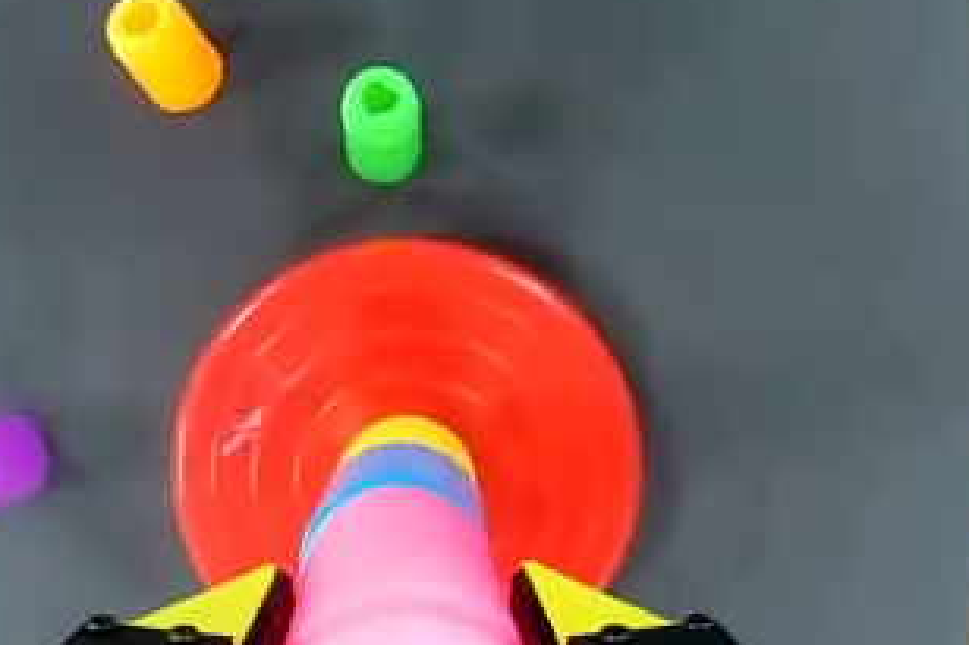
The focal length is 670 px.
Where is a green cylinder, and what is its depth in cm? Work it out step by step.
Location: (382, 102)
Endpoints: (341, 125), (420, 125)
Size in pixels = 420 - 341 = 79 px
Physical size: about 2.5 cm
Distance from the camera = focal length * physical size / size in pixels = 670 * 2.5 / 79 = 21.2 cm
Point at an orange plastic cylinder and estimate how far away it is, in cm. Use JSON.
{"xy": [158, 42], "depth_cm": 19.7}
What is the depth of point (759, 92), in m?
0.253
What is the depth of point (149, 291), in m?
0.247
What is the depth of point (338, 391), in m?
0.225
